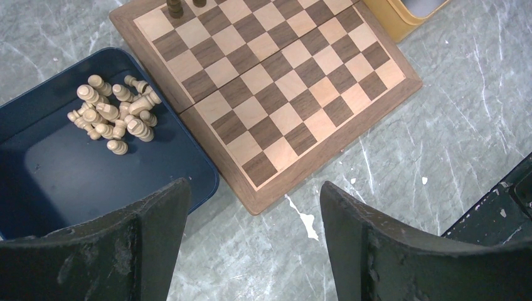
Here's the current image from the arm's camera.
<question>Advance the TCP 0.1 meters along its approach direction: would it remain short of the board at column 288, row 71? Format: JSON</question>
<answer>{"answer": true}</answer>
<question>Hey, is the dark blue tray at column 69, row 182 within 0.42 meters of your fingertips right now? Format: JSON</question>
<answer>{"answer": true}</answer>
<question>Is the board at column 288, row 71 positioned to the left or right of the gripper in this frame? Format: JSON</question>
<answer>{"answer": "right"}</answer>
